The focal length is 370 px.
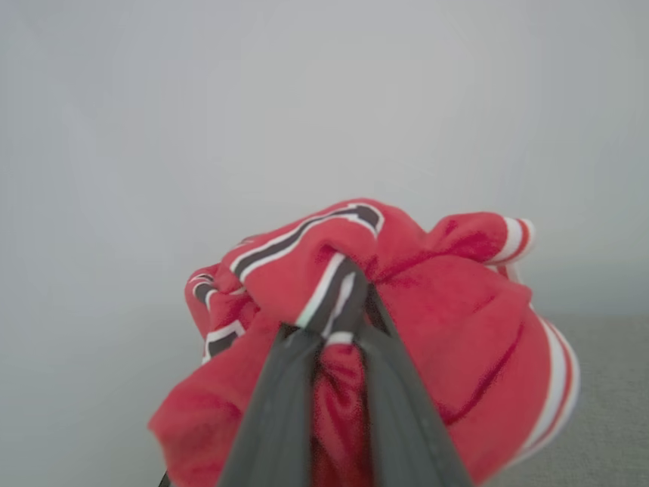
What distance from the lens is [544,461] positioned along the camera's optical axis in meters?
0.29

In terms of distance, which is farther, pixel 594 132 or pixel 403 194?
pixel 403 194

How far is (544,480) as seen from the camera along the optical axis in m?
0.28

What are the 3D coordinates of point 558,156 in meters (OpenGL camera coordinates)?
(0.254, 0.094, -0.385)

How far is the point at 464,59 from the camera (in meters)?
0.35

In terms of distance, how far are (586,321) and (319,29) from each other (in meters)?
0.41

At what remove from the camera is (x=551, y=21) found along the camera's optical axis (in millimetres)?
309

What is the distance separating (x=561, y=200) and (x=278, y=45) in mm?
372

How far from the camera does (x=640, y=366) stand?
327 millimetres

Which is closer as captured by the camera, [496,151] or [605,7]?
[605,7]

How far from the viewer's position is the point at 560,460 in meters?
0.28

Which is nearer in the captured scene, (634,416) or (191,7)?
(634,416)

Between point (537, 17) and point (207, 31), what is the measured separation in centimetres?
35.0

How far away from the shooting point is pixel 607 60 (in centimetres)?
31.4

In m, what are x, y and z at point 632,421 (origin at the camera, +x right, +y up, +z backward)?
(0.254, -0.148, -0.294)

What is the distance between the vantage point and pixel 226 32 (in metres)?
0.41

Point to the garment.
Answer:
[458, 318]

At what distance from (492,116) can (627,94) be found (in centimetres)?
12.2
